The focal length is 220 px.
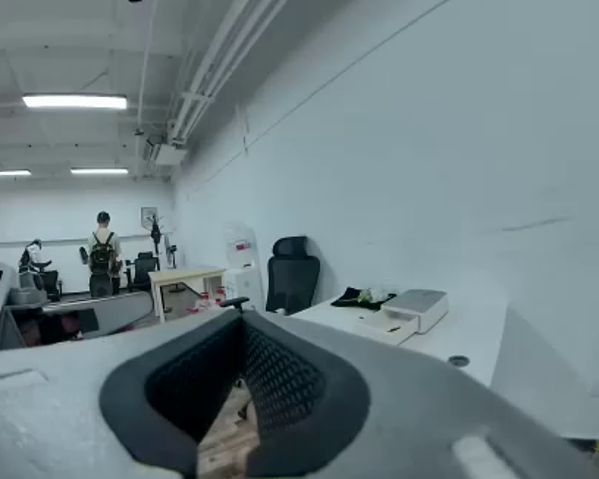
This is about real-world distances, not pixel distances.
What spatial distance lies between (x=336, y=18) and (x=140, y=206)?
221.59 inches

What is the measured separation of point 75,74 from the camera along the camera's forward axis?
142.8cm

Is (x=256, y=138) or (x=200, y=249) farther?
(x=200, y=249)

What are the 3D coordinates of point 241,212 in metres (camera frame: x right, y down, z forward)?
(-0.665, -0.309, 2.492)

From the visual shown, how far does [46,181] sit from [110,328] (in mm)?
6590

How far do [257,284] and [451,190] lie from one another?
6.116ft

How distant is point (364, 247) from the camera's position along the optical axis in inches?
54.14

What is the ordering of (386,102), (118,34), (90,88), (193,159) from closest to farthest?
(386,102) < (118,34) < (90,88) < (193,159)

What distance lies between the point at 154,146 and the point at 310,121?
9.731ft

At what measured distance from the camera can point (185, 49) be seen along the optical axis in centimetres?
185.5

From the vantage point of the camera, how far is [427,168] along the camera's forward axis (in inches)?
40.37

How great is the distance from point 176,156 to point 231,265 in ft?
8.496

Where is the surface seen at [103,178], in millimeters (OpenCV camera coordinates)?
(-4786, -1392, 3977)

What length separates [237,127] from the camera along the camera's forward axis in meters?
2.293

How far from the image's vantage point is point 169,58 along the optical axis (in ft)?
6.315

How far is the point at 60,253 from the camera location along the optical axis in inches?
133.20

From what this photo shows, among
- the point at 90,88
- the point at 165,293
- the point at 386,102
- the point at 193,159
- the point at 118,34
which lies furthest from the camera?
the point at 165,293

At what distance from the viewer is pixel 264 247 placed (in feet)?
7.204

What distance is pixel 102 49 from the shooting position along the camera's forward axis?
132.7cm

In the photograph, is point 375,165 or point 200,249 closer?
point 375,165

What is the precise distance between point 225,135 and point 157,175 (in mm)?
3595

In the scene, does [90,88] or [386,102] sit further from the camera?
[90,88]

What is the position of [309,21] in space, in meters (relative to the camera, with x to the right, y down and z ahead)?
(0.178, -1.684, 1.282)
